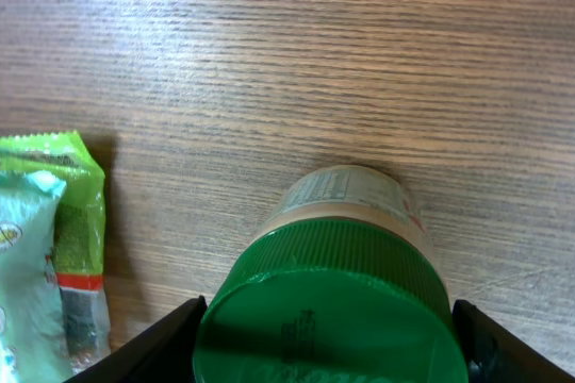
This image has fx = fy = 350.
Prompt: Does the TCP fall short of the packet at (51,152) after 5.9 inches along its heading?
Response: nope

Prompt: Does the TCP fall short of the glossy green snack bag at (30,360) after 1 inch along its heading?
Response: yep

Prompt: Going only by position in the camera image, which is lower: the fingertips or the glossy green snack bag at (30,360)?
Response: the glossy green snack bag at (30,360)

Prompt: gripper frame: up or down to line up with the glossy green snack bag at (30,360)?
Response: down

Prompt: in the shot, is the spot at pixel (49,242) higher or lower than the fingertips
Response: higher

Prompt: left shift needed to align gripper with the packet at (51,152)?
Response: yep

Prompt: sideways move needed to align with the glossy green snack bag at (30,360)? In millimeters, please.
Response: left 139 millimeters

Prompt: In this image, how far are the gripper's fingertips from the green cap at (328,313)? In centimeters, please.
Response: about 2.4 centimeters

